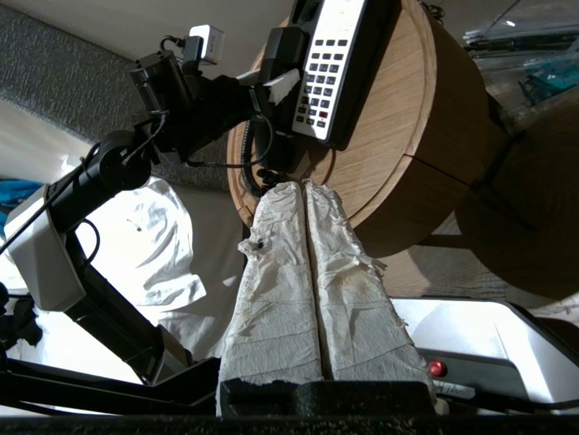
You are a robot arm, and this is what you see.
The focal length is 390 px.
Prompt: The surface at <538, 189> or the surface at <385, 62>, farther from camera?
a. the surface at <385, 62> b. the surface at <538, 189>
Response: b

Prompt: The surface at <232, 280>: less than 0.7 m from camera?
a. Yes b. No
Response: b

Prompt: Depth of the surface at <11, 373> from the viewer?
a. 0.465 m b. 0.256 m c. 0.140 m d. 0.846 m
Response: b

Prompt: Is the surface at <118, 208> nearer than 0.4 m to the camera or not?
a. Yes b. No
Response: b

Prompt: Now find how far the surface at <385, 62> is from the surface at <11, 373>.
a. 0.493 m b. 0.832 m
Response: a

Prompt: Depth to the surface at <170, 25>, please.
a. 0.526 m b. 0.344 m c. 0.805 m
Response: c

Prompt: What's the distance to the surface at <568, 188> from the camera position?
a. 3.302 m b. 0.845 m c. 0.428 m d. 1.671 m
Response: b

